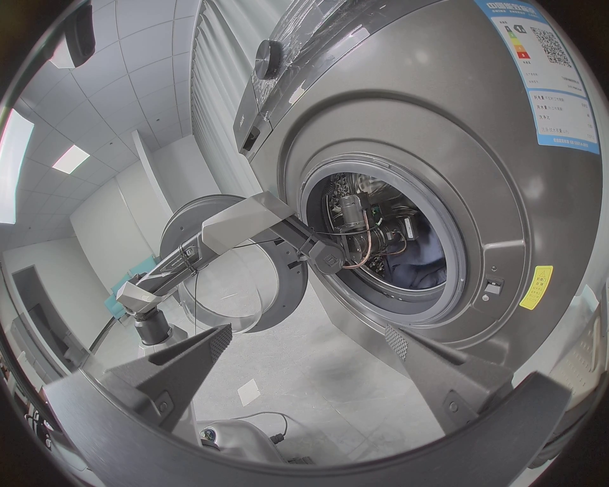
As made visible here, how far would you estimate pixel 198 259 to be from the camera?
279 millimetres

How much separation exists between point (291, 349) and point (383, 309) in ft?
1.788

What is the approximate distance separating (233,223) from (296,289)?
285mm

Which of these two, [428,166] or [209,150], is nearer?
[428,166]

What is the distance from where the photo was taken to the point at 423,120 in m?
0.097

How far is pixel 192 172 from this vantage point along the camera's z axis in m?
3.236

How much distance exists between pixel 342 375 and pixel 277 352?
33.3 cm

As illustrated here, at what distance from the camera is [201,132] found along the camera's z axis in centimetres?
241.2

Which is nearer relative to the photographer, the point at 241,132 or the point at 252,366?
the point at 241,132

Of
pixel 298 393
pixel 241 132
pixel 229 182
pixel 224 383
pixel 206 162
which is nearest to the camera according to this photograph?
pixel 241 132

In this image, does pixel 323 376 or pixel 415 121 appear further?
pixel 323 376

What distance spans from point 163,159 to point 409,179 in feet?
15.304

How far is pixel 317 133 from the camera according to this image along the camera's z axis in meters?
0.199

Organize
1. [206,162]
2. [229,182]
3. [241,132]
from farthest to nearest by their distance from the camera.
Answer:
[206,162], [229,182], [241,132]

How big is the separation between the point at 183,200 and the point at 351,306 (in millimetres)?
4283

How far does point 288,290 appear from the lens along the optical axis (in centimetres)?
46.6

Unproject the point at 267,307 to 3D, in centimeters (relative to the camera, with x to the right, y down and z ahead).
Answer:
(-11.5, 19.7, 48.1)

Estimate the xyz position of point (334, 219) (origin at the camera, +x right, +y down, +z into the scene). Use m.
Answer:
(0.078, -0.062, 0.429)

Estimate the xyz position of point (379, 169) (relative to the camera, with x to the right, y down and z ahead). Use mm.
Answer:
(80, -80, 161)

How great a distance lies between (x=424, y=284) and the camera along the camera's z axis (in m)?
0.315

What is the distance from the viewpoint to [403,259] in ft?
1.263

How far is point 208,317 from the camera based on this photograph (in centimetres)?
48.0

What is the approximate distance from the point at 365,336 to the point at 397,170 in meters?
0.486
